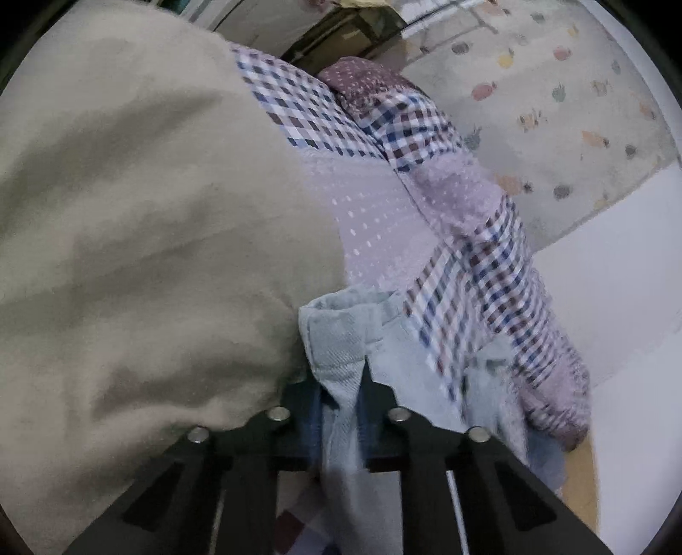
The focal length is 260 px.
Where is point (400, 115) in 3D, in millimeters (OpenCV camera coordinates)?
(173, -475, 561)

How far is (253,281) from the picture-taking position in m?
0.097

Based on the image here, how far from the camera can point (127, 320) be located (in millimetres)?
61

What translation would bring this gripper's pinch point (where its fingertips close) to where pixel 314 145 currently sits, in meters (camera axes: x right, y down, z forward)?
(-0.028, -0.248, 0.198)

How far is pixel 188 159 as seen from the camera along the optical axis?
8.1 centimetres

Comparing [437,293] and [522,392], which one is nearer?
[437,293]

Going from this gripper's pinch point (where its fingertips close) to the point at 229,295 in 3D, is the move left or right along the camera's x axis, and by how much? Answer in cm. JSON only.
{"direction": "left", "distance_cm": 3.8}

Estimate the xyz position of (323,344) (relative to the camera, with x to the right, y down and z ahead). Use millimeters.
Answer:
(-4, 19, 102)

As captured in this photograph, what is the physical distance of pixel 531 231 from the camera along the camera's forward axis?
96.3 cm

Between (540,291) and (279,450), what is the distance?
3.535 feet

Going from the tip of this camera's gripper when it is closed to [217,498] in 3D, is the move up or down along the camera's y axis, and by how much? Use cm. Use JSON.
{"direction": "down", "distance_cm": 2.7}

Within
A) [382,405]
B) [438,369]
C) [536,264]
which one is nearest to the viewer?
[382,405]

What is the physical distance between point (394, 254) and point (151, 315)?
0.345 m

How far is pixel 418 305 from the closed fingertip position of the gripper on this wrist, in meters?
0.264

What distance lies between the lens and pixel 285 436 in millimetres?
72

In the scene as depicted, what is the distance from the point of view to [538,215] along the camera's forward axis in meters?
0.917

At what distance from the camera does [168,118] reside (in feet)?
0.235

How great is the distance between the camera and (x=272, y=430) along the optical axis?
7.0cm

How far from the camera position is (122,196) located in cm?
6.5

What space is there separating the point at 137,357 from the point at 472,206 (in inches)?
29.58

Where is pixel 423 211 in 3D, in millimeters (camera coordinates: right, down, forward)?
(226, -216, 619)

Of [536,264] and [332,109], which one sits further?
[536,264]

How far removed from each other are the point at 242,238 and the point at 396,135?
2.194ft

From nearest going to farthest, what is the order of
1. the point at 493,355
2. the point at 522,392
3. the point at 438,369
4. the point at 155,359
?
the point at 155,359
the point at 438,369
the point at 493,355
the point at 522,392

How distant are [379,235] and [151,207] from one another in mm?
322

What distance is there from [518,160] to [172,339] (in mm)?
1337

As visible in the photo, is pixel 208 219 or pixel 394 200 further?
pixel 394 200
